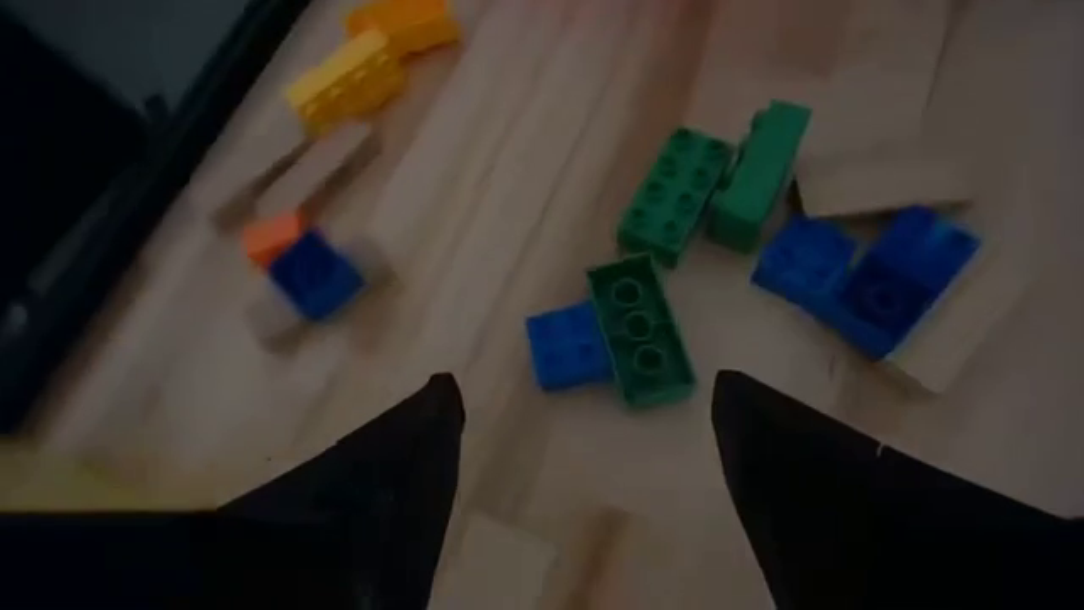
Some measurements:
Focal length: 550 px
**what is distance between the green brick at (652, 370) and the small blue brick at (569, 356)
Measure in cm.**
3.6 cm

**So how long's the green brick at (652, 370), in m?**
0.066 m

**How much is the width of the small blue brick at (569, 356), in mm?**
33 mm

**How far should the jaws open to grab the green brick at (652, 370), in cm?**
3.1 cm

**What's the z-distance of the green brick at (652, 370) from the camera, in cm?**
23.1 cm

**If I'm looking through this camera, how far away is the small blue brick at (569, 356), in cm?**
23.9 cm

